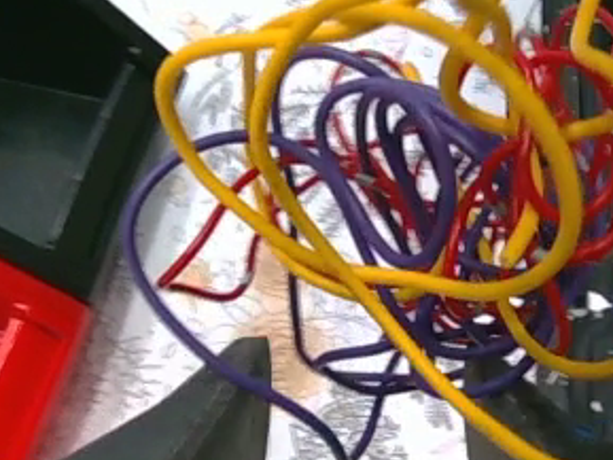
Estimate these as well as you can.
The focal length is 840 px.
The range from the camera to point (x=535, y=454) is 9.2 cm.
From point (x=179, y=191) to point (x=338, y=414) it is 12.7 cm.
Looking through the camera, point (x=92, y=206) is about 34.4 cm away.
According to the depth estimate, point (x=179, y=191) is 38.9 cm from the camera.
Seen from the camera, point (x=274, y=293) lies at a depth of 36.5 cm.
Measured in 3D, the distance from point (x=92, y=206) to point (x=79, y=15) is 8.2 cm.
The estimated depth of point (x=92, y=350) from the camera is 35.7 cm.
